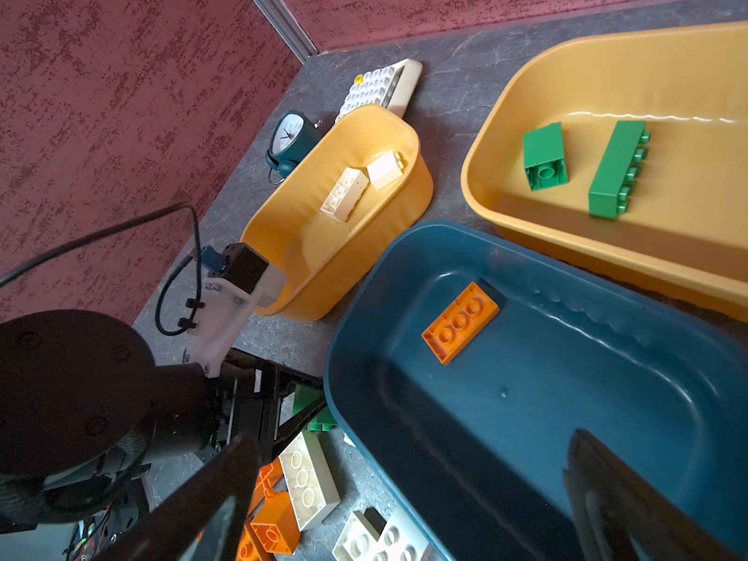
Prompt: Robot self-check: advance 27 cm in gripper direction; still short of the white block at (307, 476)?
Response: No.

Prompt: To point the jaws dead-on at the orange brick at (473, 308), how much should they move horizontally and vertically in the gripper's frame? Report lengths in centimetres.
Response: Move the gripper 5.5 cm to the right and 5.6 cm down.

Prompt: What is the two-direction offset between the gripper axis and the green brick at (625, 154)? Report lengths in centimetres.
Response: In the end effector's frame, pointing the fingers straight at the green brick at (625, 154) calls for a shift of 15.9 cm to the right and 5.9 cm up.

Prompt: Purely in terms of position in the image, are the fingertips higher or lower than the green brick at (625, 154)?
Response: In the image, the fingertips appear lower than the green brick at (625, 154).

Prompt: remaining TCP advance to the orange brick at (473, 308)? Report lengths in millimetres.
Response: 166 mm from the fingertips.

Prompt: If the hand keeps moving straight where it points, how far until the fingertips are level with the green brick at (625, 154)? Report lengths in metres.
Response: 0.182 m from the fingertips.

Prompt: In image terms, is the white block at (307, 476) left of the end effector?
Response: Yes.

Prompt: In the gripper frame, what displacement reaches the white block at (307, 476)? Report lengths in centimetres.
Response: Measured from the fingertips in the end effector's frame, the white block at (307, 476) lies 8.7 cm to the left, 17.9 cm down and 10.8 cm forward.

